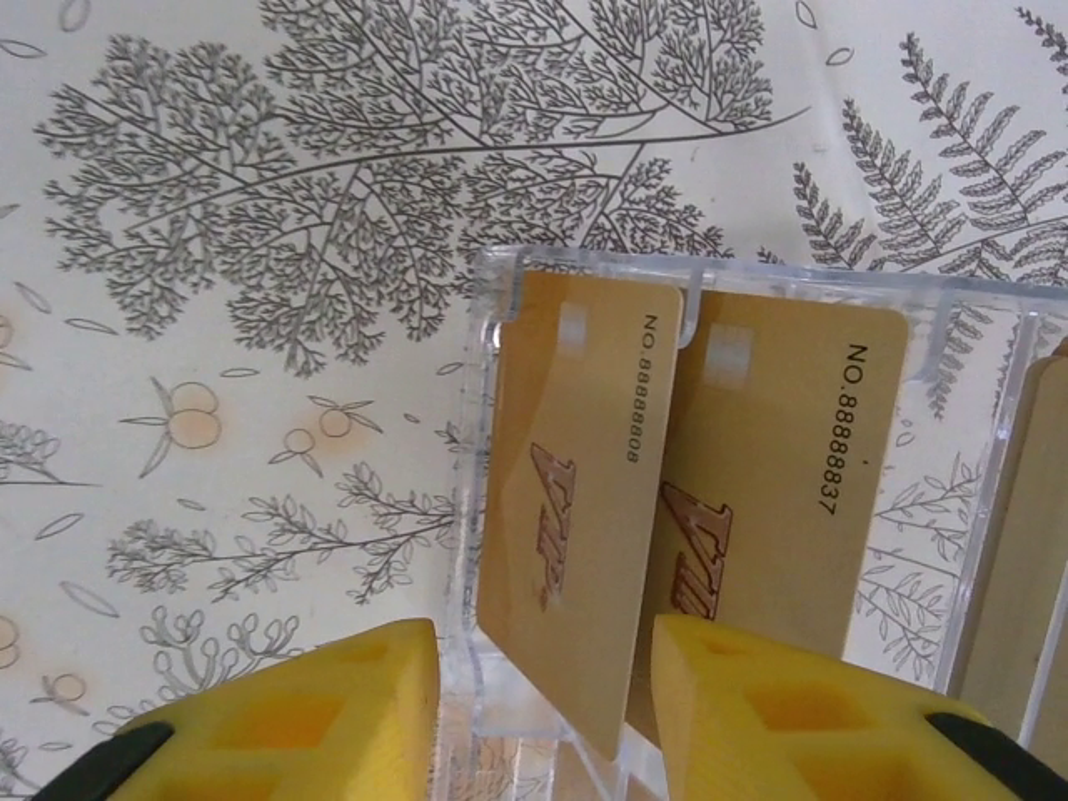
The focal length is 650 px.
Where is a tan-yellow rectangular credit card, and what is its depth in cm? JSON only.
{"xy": [588, 349], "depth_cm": 11.6}
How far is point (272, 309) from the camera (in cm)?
14.0
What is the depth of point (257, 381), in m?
0.14
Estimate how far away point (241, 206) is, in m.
0.14
